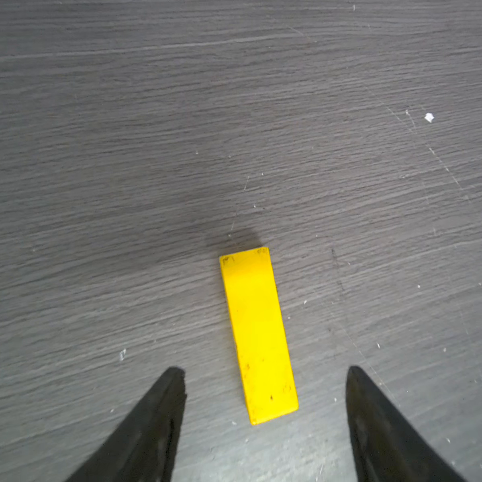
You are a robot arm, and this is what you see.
| the yellow block near <247, 268> distance to camera | 0.146 m. |
| width across the yellow block near <247, 268> | 0.027 m. |
